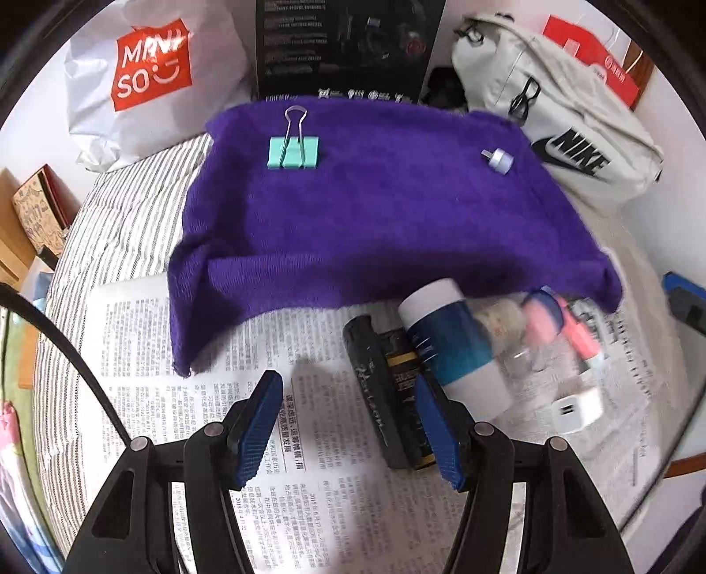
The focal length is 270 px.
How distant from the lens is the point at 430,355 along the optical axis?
0.418ft

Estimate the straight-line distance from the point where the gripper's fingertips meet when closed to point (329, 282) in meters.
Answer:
0.048

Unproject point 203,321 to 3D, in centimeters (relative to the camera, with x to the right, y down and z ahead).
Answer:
(-7.5, 0.8, 12.5)

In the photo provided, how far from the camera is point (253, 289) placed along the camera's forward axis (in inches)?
5.22

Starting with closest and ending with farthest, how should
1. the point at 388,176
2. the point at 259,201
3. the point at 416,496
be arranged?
the point at 416,496 < the point at 259,201 < the point at 388,176

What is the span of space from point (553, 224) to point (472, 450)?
0.266m

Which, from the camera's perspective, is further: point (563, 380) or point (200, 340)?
point (563, 380)

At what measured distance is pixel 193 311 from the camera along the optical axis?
112mm

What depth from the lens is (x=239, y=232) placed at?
16.6 cm

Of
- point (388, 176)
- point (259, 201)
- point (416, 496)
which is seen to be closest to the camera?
point (416, 496)

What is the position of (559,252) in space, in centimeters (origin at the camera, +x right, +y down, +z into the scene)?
(20.5, -5.3, 20.1)

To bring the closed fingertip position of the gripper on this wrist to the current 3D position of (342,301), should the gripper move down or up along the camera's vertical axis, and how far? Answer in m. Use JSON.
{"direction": "up", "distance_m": 0.038}

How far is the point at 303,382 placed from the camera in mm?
140

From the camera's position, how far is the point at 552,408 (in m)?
0.142

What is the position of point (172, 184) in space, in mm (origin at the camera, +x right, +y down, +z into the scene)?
(-167, -116, 198)

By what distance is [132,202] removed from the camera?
186mm

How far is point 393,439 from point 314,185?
184 millimetres

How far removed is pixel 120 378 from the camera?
0.123m

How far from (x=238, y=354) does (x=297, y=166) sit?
0.518ft

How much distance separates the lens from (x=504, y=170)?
234mm

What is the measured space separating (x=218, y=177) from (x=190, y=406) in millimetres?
152

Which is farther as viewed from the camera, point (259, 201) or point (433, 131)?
point (433, 131)

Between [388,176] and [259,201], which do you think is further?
[388,176]

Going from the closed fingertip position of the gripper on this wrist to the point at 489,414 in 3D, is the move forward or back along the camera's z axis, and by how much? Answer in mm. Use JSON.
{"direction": "back", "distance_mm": 22}

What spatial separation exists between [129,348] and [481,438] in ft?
0.638

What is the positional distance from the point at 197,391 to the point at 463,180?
0.906ft

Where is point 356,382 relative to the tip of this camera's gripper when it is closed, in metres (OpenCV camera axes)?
(0.004, 0.006, 0.012)
